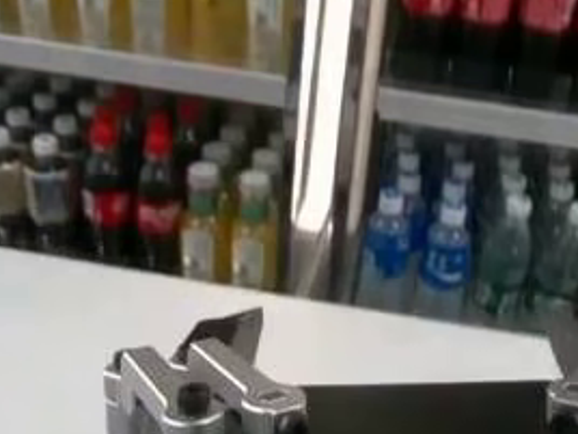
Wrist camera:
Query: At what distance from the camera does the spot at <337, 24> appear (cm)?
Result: 72.3 cm.
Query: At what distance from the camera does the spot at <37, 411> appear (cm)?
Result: 30.9 cm.
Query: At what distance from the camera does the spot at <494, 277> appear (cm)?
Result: 93.1 cm.
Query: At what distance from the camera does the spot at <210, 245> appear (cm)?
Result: 99.9 cm.
